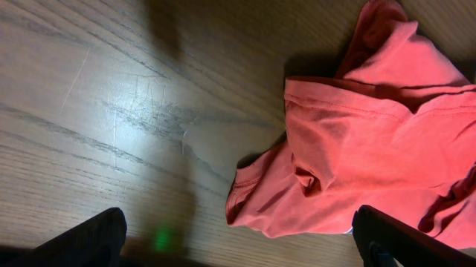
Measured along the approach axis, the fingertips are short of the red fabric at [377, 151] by 12.9 cm.
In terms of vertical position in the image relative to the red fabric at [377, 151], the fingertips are further down.
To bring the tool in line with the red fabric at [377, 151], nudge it right.
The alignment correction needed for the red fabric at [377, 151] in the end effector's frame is 13.2 cm right and 4.4 cm down.
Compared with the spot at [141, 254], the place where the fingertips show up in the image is higher.
